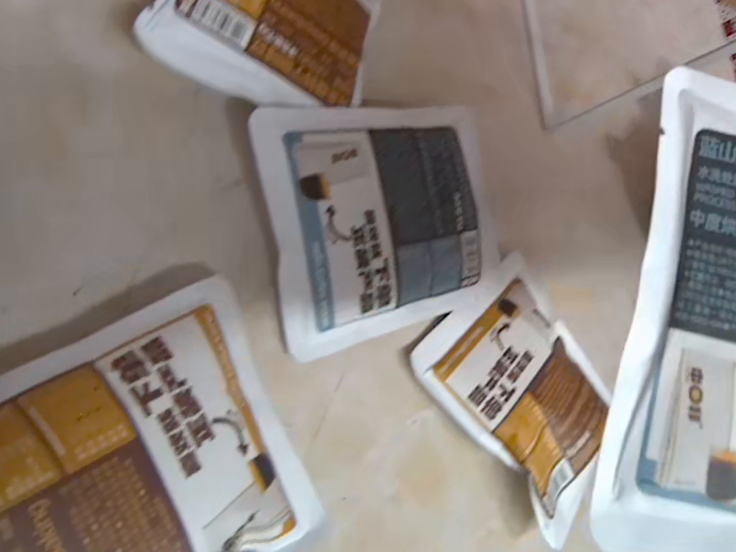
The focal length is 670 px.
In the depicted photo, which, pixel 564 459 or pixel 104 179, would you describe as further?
pixel 564 459

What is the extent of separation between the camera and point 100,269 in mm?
264

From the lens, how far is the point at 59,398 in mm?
232

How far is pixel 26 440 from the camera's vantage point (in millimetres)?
221

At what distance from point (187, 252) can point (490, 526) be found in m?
0.183

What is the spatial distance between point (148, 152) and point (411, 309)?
127 mm

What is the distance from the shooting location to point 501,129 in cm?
40.7

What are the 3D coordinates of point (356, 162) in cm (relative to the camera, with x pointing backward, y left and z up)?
(-31.3, 0.3, 4.8)

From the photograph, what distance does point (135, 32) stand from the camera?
0.273 meters

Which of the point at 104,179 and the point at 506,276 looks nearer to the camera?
the point at 104,179

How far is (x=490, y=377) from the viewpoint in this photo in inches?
13.13

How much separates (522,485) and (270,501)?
0.493ft

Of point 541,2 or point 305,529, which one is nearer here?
point 305,529

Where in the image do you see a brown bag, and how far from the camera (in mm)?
[47, 476], 220 mm

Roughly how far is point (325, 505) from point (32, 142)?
6.29 inches

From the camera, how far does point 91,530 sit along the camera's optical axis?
0.221m

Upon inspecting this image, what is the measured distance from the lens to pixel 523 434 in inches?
12.88

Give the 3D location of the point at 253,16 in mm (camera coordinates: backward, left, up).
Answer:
(-291, 43, 100)
